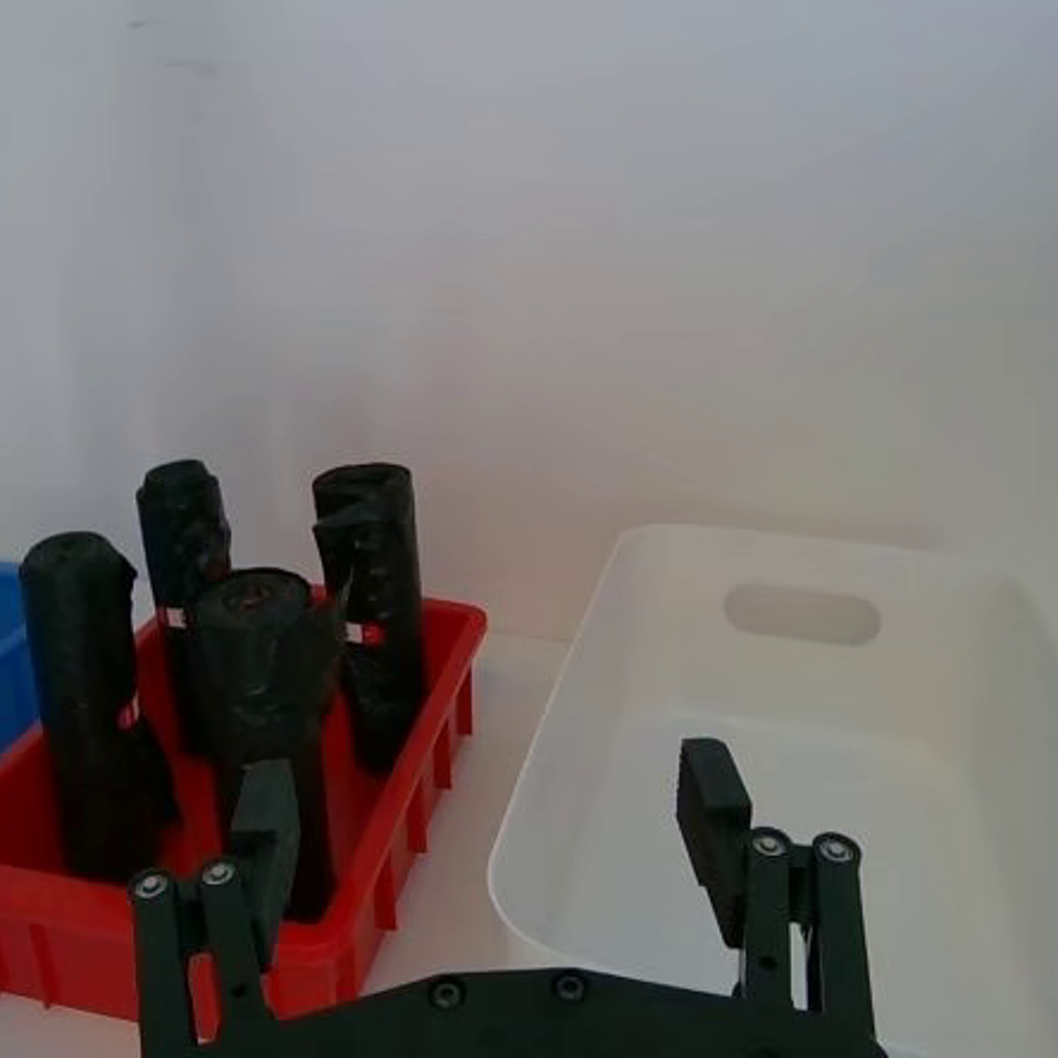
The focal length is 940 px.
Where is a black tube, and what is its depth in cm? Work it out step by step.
Pixel: (113, 773)
Endpoints: (41, 716), (137, 700)
Size in pixels = √((137 - 41)² + (716 - 700)²) = 97 px
Actual size ≈ 3.8 cm
Distance = focal length · actual size / size in pixels = 940 · 3.8 / 97 = 36.8 cm
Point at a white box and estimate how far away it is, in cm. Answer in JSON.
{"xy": [890, 694], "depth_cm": 50.5}
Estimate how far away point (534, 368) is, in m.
0.557
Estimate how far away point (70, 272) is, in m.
0.619
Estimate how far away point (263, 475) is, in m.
0.638
